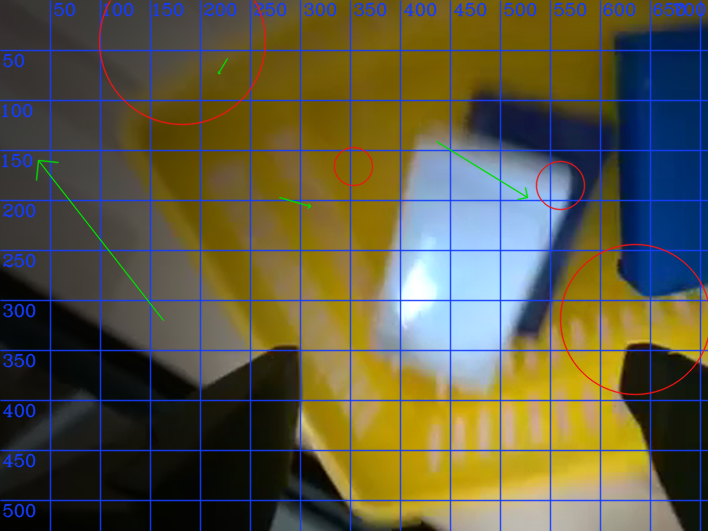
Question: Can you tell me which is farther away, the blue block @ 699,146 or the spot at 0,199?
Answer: the spot at 0,199

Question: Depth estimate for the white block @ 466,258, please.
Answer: 129 mm

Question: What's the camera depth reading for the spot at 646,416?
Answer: 97 mm

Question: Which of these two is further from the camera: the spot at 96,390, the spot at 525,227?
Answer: the spot at 96,390

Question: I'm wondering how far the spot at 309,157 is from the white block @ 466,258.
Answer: 59 mm

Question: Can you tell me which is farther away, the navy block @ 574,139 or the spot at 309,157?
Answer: the spot at 309,157

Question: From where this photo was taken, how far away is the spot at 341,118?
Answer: 162 mm

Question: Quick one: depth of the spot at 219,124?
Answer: 138 mm

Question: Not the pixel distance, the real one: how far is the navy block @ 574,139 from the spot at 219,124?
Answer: 81 mm

